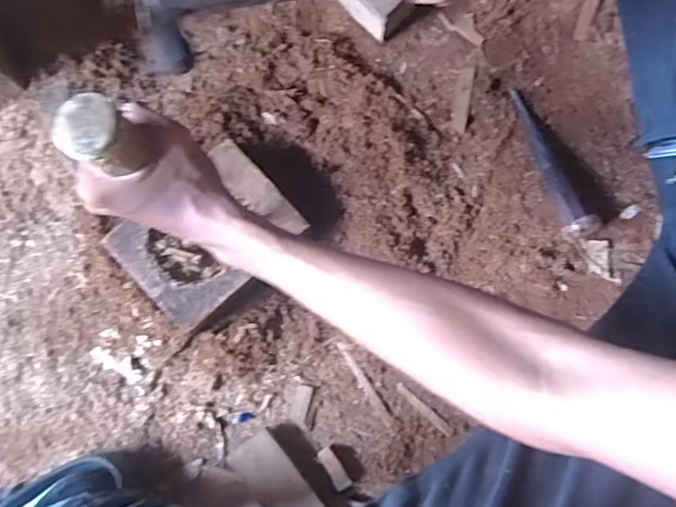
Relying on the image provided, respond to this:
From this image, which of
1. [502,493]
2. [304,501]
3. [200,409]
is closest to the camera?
[502,493]

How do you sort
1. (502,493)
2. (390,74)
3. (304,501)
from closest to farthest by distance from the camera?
(502,493) → (304,501) → (390,74)

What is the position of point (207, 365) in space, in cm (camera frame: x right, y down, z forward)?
(-14.5, 12.8, 63.0)

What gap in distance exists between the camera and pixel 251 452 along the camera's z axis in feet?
1.95

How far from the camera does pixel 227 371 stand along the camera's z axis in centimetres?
62.6

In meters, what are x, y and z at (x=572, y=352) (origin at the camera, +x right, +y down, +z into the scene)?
(0.122, 0.051, 0.272)

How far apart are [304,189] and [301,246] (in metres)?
0.34

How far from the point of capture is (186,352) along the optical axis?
63.9cm

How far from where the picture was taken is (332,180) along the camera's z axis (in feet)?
2.24

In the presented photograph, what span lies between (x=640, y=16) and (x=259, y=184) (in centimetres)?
41.8

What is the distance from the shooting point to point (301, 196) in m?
0.69

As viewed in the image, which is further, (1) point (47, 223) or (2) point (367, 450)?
(1) point (47, 223)

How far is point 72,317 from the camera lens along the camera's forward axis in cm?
67.5

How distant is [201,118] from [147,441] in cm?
37.5

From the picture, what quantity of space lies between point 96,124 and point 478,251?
440 mm

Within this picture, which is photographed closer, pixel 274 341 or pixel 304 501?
pixel 304 501

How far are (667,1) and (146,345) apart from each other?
0.64 meters

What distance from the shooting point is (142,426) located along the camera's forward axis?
634 millimetres

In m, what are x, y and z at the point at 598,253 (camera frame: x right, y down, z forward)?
(0.309, 0.000, 0.619)

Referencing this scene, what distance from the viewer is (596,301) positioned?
0.61 m

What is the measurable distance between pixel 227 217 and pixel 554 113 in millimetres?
468

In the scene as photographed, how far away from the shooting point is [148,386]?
0.64 meters

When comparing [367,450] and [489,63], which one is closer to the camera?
[367,450]
